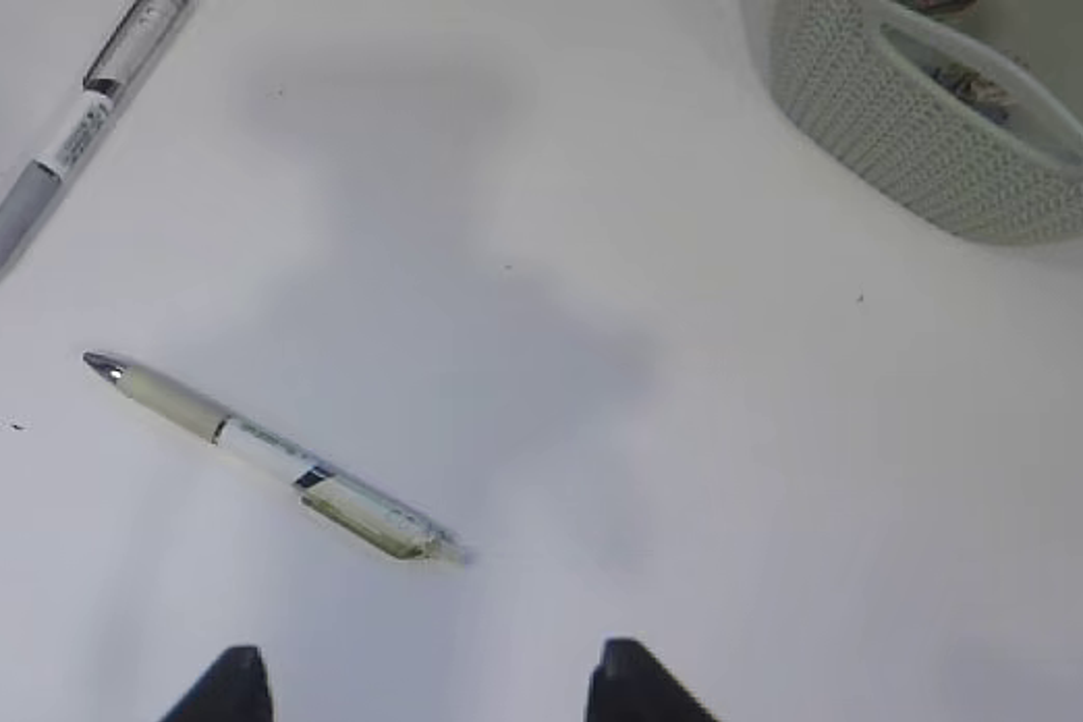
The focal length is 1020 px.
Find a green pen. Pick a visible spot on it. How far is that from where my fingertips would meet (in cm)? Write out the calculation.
Where the fingertips would meet: pixel (425, 671), depth ≈ 12.1 cm
Green pen: pixel (270, 455), depth ≈ 35.0 cm
Ahead = object depth - fingertip depth = 35.0 - 12.1 = 22.9 cm
Right of the fingertips ≈ -5.5 cm
Down from the fingertips ≈ -2.6 cm
Straight-line distance = √(ahead² + right² + down²) = √(22.9² + (-5.5)² + (-2.6)²) = 23.7 cm
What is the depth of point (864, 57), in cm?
31.3
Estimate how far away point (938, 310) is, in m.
0.371
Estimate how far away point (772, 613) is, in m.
0.351
